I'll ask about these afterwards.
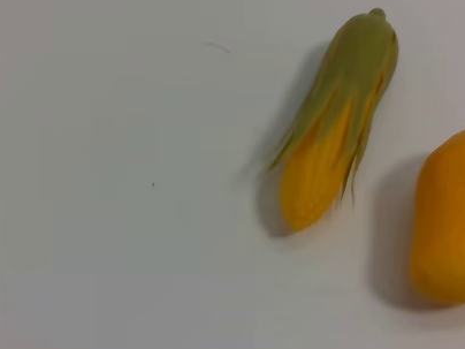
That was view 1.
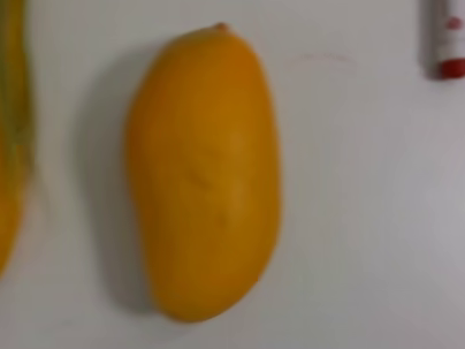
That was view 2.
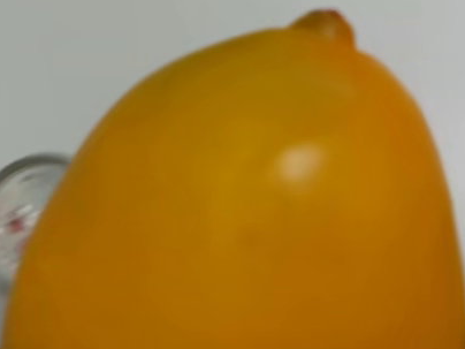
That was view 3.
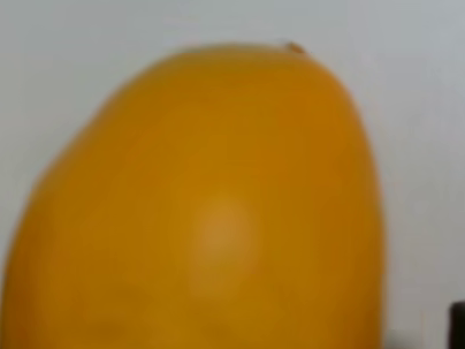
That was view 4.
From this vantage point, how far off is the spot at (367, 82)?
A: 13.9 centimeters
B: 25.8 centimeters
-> A
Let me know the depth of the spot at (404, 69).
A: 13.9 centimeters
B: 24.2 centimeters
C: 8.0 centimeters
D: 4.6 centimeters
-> A
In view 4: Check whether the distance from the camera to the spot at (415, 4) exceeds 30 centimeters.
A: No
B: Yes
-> A
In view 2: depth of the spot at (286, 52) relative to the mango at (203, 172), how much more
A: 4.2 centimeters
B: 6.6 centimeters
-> B
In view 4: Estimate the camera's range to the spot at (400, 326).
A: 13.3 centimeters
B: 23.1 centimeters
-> A
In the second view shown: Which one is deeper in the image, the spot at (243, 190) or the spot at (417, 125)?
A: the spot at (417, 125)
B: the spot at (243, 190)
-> A
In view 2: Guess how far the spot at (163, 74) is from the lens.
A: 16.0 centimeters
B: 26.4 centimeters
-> B
